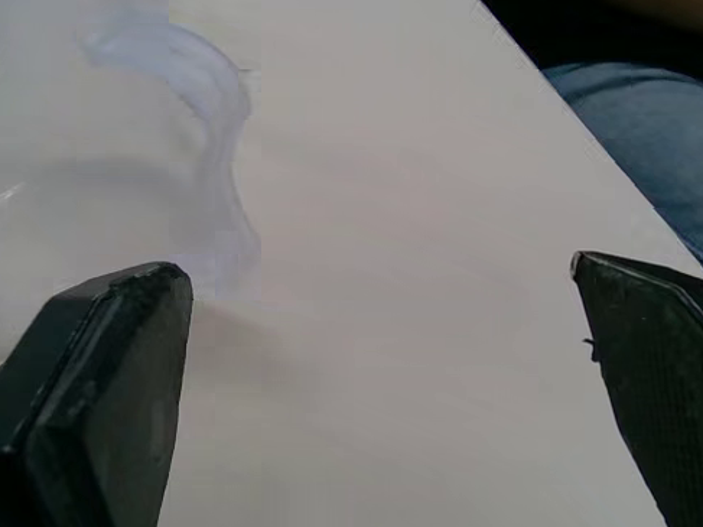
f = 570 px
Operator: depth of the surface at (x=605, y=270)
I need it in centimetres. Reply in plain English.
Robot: The surface at (x=605, y=270) has a depth from the camera of 9.0 centimetres.
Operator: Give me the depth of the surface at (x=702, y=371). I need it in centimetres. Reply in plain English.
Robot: Measured from the camera, the surface at (x=702, y=371) is 6.5 centimetres away.
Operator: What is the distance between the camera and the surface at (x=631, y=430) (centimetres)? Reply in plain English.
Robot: Relative to the camera, the surface at (x=631, y=430) sits at a depth of 8.0 centimetres.
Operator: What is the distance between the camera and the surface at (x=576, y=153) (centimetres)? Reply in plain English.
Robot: The surface at (x=576, y=153) appears at a camera distance of 25.3 centimetres.
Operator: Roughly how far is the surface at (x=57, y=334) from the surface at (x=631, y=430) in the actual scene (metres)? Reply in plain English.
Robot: The segment joining the surface at (x=57, y=334) and the surface at (x=631, y=430) has a length of 0.078 metres.
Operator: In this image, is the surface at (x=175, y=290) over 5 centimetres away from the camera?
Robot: yes
